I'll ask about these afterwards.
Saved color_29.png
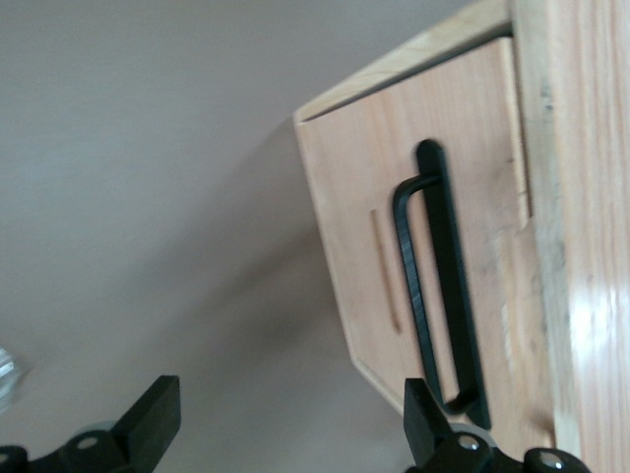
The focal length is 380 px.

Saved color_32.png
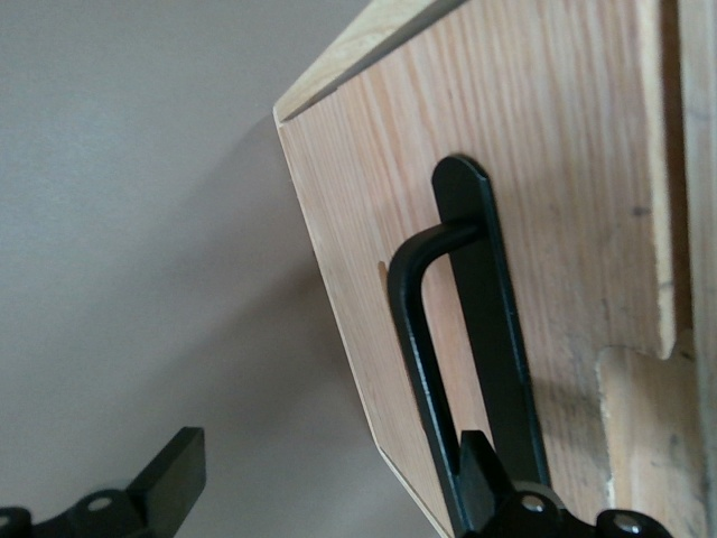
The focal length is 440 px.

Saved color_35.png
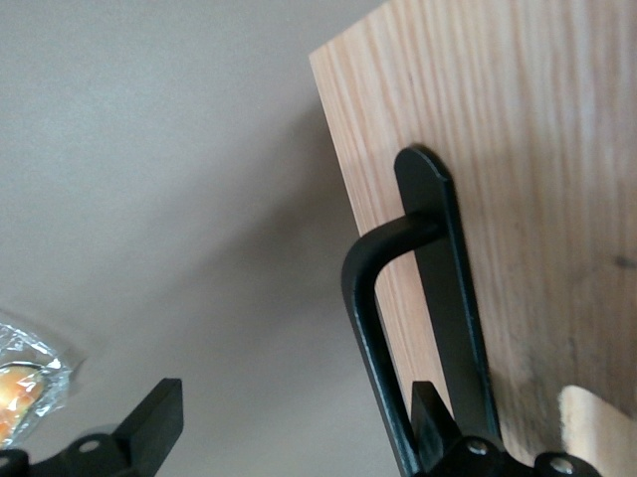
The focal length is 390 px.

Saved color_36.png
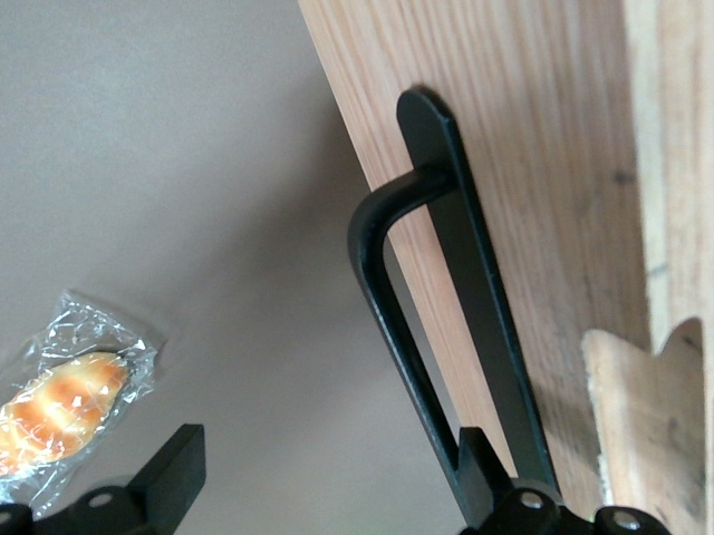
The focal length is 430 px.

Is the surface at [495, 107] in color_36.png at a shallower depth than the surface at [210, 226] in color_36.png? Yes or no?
yes
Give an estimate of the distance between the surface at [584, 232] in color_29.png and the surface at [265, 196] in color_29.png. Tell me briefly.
About 348 millimetres apart.
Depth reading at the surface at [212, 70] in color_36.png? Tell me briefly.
Roughly 299 millimetres.
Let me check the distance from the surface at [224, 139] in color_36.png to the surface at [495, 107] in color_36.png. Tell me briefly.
Looks like 262 millimetres.
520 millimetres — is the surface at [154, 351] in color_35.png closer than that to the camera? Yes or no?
yes
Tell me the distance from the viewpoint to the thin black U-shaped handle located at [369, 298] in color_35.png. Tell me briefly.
About 130 millimetres.
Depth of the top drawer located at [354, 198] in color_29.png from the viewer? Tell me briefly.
Roughly 353 millimetres from the viewpoint.
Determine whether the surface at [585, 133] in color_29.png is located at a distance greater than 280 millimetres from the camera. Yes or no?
no
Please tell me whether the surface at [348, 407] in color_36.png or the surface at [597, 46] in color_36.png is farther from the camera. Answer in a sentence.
It's the surface at [348, 407] in color_36.png.
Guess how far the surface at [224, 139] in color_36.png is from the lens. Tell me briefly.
Roughly 315 millimetres from the viewpoint.
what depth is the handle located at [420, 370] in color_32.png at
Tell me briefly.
Depth: 141 millimetres.
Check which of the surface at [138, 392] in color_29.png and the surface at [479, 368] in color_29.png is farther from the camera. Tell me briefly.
Farther: the surface at [138, 392] in color_29.png
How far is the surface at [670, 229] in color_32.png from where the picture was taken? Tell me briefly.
Approximately 90 millimetres.
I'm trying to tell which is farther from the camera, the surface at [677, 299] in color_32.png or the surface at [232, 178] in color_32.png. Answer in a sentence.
The surface at [232, 178] in color_32.png is more distant.
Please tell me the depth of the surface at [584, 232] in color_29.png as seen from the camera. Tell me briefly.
Approximately 147 millimetres.
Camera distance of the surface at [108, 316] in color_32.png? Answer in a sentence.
It's about 326 millimetres away.
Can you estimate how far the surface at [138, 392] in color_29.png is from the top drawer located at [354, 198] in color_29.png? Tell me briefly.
Roughly 322 millimetres.
